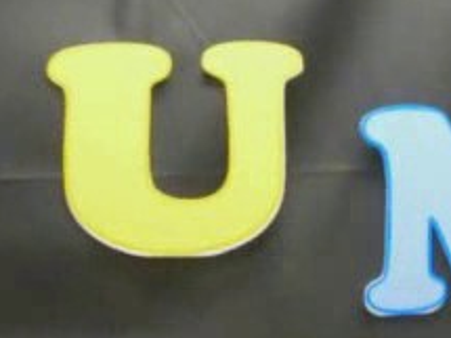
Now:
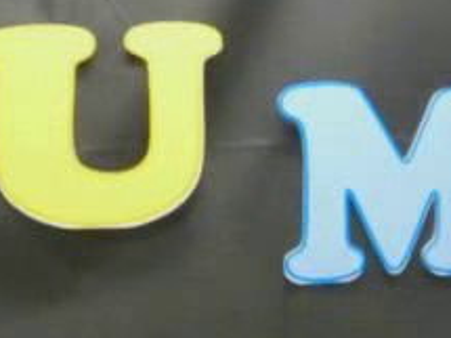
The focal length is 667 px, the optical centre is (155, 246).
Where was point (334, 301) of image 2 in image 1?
[414, 332]
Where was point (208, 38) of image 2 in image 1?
[288, 58]
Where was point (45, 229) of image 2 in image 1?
[121, 257]
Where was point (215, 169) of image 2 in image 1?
[295, 195]
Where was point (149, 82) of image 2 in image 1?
[228, 104]
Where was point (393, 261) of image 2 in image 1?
out of view
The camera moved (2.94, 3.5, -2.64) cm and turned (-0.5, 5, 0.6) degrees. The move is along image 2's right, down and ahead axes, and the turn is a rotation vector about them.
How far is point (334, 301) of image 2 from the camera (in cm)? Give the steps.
In image 1: (414, 332)
Lens distortion: too large to triangulate
Depth ≈ 90.3 cm
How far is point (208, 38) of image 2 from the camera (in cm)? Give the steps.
In image 1: (288, 58)
Lens distortion: too large to triangulate
Depth ≈ 91.6 cm
